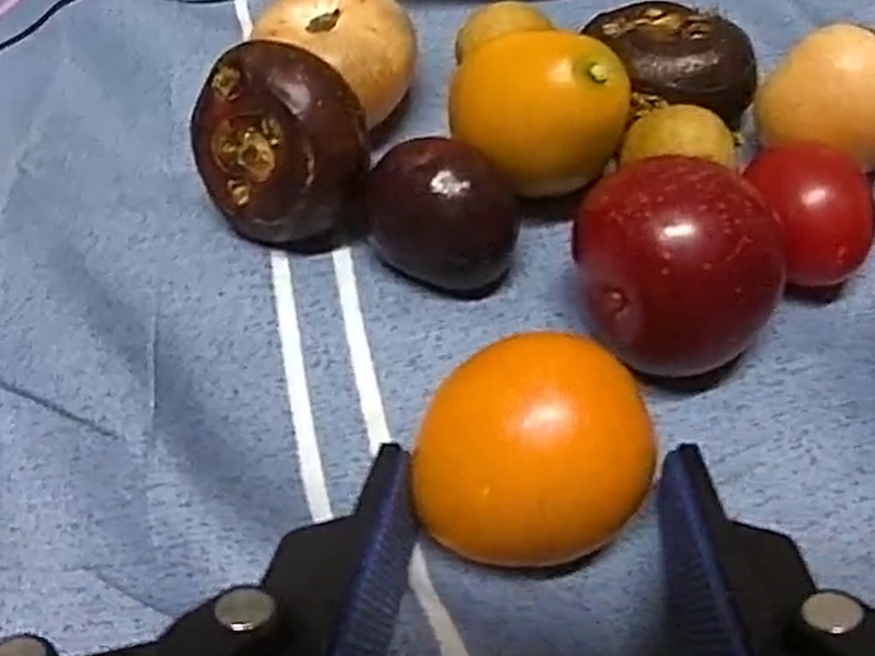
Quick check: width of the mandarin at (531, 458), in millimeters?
I'd say 36 millimeters.
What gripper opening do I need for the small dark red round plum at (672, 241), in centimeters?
Looks like 3.6 centimeters.
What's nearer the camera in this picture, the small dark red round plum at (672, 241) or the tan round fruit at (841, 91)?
Closer: the small dark red round plum
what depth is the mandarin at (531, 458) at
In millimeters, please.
104 millimeters.
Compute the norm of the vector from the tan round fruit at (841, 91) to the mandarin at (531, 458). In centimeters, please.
Around 10.7 centimeters.
